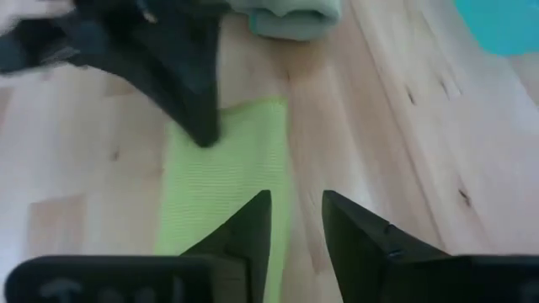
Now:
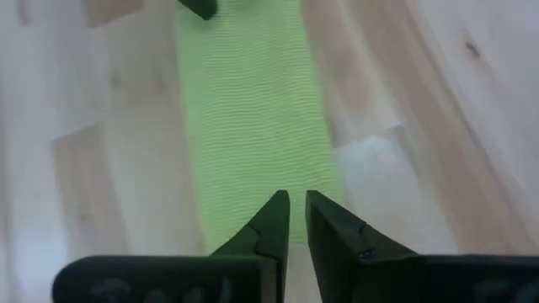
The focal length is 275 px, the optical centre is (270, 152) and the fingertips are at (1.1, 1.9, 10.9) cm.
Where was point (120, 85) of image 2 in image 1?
[119, 161]
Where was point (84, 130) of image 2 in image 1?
[70, 198]
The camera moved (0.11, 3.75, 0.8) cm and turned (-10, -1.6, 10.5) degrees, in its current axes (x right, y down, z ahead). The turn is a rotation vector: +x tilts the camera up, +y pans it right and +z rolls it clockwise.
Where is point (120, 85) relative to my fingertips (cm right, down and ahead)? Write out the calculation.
Same point in image 1: (119, 161)
Lens distortion: small
With the camera's turn undone = (119, 161) rotated by (10, 1.6, -10.5) degrees = (128, 140)
Shift in y = 140 − 85 = 55 px
Pixels from centre = 140 − 152 = -12 px
Depth = (focal length × move down − pixels from centre × move ahead) ÷ shift = (275 × 3.75 − (-12) × 0.8) ÷ 55 = (1031.25 − (-9.6)) ÷ 55 = 1040.85 ÷ 55 = 18.9 cm
Right of the camera = (x − centre x) × depth ÷ focal length = (120 − 270) × 18.9 ÷ 275 = -10.3 cm
Down from the camera = (y − centre y) × depth ÷ focal length = (85 − 152) × 18.9 ÷ 275 = -4.6 cm
Offset = (right, down, depth) − fingertips = (-10.3, -4.6, 18.9) − (1.1, 1.9, 10.9) = (-11.4, -6.5, 8.0) cm
Between the fingers? no
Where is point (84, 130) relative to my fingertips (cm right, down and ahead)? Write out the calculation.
Same point in image 1: (70, 198)
Lens distortion: small
With the camera's turn undone = (70, 198) rotated by (10, 1.6, -10.5) degrees = (93, 183)
Shift in y = 183 − 130 = 53 px
Pixels from centre = 183 − 152 = 31 px
Depth = (focal length × move down − pixels from centre × move ahead) ÷ shift = (275 × 3.75 − 31 × 0.8) ÷ 53 = (1031.25 − 24.8) ÷ 53 = 1006.45 ÷ 53 = 19.0 cm
Right of the camera ≈ -13.0 cm
Down from the camera ≈ -1.5 cm
Offset = (right, down, depth) − fingertips = (-13.0, -1.5, 19.0) − (1.1, 1.9, 10.9) = (-14.1, -3.4, 8.1) cm
Between the fingers? no
